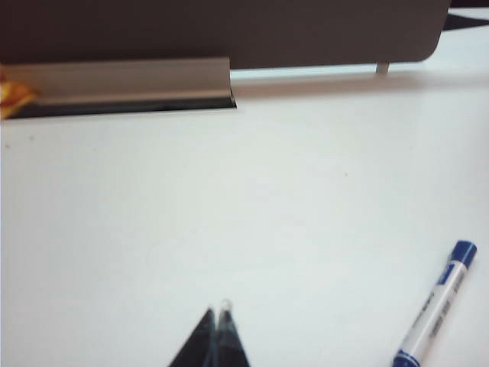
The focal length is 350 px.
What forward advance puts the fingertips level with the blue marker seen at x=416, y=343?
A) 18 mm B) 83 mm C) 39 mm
B

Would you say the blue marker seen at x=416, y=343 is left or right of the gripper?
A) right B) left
A

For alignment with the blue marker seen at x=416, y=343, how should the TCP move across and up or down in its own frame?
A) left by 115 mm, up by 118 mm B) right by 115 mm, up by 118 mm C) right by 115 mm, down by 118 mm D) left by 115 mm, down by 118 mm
C

